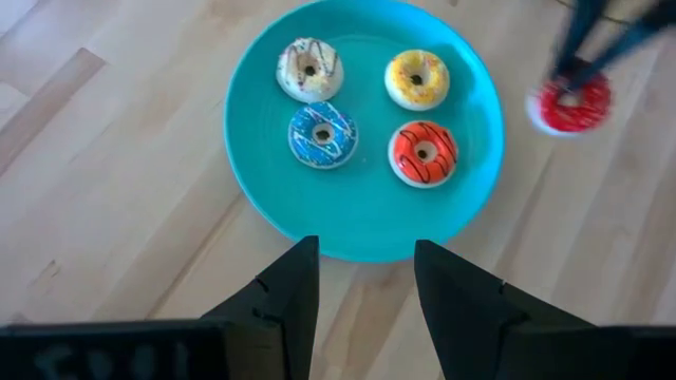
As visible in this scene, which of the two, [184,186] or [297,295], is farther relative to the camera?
[184,186]

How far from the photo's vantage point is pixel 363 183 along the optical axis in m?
0.252

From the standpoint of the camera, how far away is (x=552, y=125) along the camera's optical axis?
0.681ft

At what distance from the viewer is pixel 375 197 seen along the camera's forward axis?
0.250m

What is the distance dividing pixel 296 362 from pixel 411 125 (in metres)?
0.203

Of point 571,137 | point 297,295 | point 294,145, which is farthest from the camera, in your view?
point 571,137

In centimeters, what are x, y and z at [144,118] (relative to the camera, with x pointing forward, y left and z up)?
(25.0, 14.5, 5.5)

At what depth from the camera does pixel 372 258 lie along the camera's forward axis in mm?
222

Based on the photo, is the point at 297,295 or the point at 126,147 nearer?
the point at 297,295

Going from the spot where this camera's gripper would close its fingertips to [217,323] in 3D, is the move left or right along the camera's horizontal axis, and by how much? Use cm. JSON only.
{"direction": "left", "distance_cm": 2.3}

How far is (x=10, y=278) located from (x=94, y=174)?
0.273 ft

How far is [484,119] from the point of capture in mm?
255

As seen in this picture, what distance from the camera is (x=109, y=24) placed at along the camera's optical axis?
26.1 centimetres

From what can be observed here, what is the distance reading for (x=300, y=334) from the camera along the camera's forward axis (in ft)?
0.239

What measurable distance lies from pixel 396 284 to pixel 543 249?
4.64 inches

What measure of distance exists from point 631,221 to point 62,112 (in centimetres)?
44.2

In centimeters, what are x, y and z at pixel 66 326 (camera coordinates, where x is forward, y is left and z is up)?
(3.5, 2.8, -1.4)

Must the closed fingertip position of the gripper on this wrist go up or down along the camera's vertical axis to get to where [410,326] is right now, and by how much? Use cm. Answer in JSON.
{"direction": "down", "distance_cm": 7.6}

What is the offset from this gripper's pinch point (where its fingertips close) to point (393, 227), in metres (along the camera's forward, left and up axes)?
(0.132, -0.027, -0.005)

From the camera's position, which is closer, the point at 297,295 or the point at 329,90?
the point at 297,295

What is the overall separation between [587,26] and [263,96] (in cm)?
20.3

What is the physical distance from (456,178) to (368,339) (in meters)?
0.132

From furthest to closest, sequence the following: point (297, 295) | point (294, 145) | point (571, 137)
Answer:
point (571, 137) > point (294, 145) > point (297, 295)

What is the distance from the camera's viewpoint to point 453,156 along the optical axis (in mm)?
245

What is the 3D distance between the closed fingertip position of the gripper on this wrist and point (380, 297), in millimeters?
145

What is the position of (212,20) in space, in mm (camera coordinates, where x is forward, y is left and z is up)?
(269, 102, 137)

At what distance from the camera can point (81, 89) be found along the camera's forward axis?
9.86 inches
